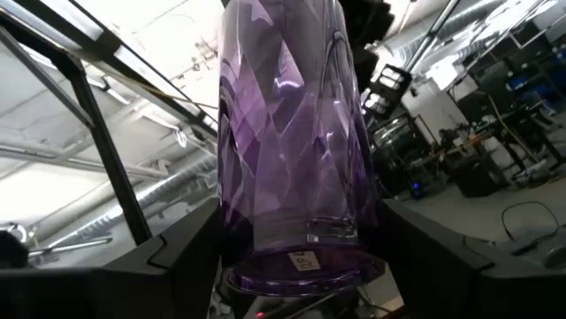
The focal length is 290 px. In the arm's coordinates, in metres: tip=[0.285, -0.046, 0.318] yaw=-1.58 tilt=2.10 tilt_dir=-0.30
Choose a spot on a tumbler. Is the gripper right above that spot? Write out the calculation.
Tumbler: at (295, 141)
Spot straight below the gripper: (339, 274)
Gap right in the picture ≈ 0.004 m
Gap up in the picture ≈ -0.022 m, ignoring height (the point only appears above the landing spot because of the viewpoint)
Picture right, in the arm's axes = (cos(yaw), sin(yaw)) = (cos(-1.58), sin(-1.58)) = (-0.009, -1.000)
Picture up, in the arm's axes = (-sin(yaw), cos(yaw)) = (1.000, -0.009)
Move = gap right * picture right + gap up * picture up = 0.004 * (-0.009, -1.000) + (-0.022) * (1.000, -0.009) = (-0.022, -0.004) m
Goal = tip + move = (0.285, -0.046) + (-0.022, -0.004) = (0.263, -0.050) m
Length of the move = sqrt((-0.022)^2 + (-0.004)^2) = 0.022 m
Lined up (within 0.02 m)? 0.022 >= 0.02, so no
